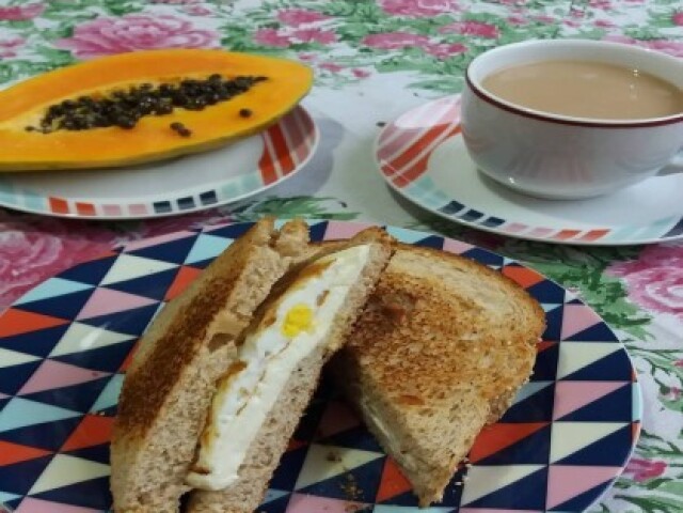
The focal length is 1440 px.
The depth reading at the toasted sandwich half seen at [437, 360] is 55 cm.
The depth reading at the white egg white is 53 cm.
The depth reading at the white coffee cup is 63 cm.
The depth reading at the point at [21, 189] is 66 cm.
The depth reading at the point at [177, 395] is 50 cm.
